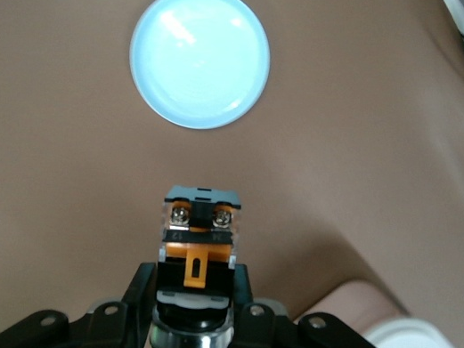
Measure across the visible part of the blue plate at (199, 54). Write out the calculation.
True size ≈ 18.8 cm
Edges: (130, 57), (269, 57)
Size in pixels = 269 − 130 = 139 px
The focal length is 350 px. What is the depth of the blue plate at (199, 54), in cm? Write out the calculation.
Depth = focal length × true size / size in pixels = 350 × 18.8 / 139 = 47.3 cm
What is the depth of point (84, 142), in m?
0.501
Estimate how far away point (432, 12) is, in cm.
48.7
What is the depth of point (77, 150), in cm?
50.4
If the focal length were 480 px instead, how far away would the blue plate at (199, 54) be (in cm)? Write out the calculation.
Depth = focal length × true size / size in pixels = 480 × 18.8 / 139 = 64.9 cm
